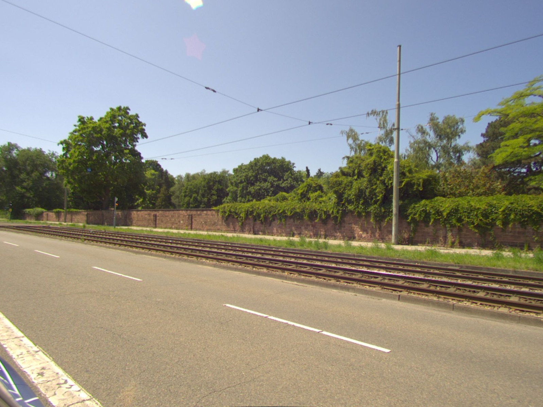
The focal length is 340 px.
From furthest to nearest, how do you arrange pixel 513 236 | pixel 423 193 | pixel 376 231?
pixel 376 231 → pixel 423 193 → pixel 513 236

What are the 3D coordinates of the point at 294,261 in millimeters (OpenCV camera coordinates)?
(976, 2334, 14046)

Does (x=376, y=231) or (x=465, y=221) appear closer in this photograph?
(x=465, y=221)

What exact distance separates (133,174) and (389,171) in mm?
36805

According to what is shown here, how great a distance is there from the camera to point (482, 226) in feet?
56.7

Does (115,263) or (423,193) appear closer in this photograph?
(115,263)

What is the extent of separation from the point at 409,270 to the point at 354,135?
30109mm

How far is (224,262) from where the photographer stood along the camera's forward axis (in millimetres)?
14184

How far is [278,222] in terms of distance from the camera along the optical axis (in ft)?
84.6

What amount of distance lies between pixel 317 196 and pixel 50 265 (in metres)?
17.1

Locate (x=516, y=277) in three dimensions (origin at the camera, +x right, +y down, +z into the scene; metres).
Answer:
(7.87, 2.30, 10.86)

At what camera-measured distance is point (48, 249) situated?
16792mm

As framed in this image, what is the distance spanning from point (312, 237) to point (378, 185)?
19.3 feet

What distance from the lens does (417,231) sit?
63.9 feet

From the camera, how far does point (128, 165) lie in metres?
45.8

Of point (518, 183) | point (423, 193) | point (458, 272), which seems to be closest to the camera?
point (458, 272)

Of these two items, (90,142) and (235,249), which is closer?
(235,249)

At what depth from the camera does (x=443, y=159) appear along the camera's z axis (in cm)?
3871

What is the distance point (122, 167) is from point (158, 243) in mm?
25478

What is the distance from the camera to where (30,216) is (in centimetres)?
7166

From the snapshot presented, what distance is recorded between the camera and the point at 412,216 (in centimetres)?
1943

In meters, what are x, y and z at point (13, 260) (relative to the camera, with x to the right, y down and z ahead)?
(-8.95, 1.93, 11.79)

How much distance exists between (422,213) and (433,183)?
1.98 m
